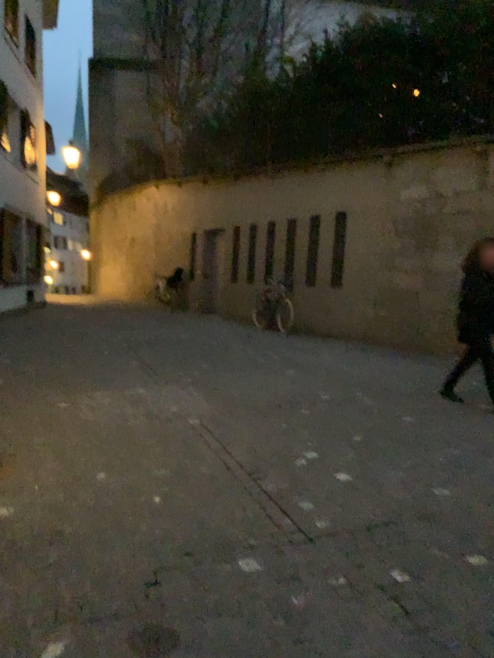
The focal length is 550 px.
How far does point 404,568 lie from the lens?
2.57 meters

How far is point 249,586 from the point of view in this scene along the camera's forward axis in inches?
93.5

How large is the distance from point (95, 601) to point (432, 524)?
180 cm

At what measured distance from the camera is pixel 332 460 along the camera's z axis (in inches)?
154

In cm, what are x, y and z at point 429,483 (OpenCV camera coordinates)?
(118, 104, 354)

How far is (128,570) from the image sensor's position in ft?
8.02

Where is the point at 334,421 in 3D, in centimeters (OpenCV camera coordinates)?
(77, 87, 477)

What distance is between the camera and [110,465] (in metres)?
3.69

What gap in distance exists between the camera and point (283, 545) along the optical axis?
2750 mm

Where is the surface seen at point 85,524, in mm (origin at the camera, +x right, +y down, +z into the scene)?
(-837, 1054, 2855)

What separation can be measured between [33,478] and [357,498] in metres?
2.00

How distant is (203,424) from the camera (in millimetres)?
4672

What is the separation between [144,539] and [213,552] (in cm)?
36

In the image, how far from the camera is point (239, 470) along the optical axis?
3693mm

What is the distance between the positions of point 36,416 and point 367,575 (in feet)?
10.7

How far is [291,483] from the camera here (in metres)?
3.51
